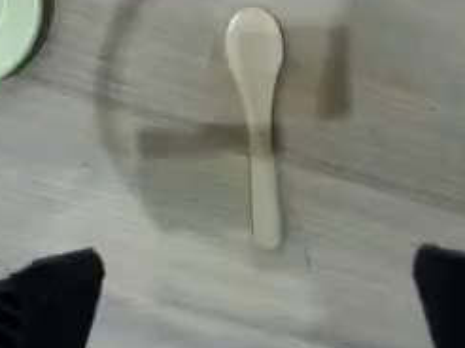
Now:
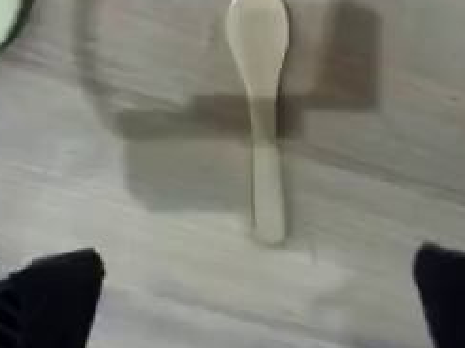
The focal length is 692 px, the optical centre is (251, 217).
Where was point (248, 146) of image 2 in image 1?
[246, 156]
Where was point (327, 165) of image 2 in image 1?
[319, 173]
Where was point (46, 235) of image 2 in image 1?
[55, 243]
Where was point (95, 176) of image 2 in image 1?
[102, 186]
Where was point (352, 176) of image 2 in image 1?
[342, 184]
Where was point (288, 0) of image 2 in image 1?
[282, 21]
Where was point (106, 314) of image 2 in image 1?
[109, 319]
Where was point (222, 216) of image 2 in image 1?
[221, 223]
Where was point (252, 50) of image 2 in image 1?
[248, 66]
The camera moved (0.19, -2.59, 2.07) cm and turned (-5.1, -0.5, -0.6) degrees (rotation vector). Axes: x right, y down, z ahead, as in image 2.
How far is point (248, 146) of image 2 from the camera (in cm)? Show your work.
Match in image 1: (246, 156)
Lens distortion: small
Corrected for the turn = (246, 156) rotated by (5.1, 0.5, 0.6) degrees = (253, 93)
Shift in y = 93 - 146 = -53 px
Pixels from centre = 93 - 217 = -124 px
Depth = (focal length × move down - pixels from centre × move ahead) / shift = (692 × (-2.59) - (-124) × 2.07) / (-53) = (-1792.28 - (-256.68)) / (-53) = -1535.6 / (-53) = 29.0 cm
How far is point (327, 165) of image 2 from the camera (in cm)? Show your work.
Match in image 1: (319, 173)
Lens distortion: small
Corrected for the turn = (319, 173) rotated by (5.1, 0.5, 0.6) degrees = (327, 111)
Shift in y = 111 - 165 = -54 px
Pixels from centre = 111 - 217 = -106 px
Depth = (focal length × move down - pixels from centre × move ahead) / shift = (692 × (-2.59) - (-106) × 2.07) / (-54) = (-1792.28 - (-219.42)) / (-54) = -1572.86 / (-54) = 29.1 cm
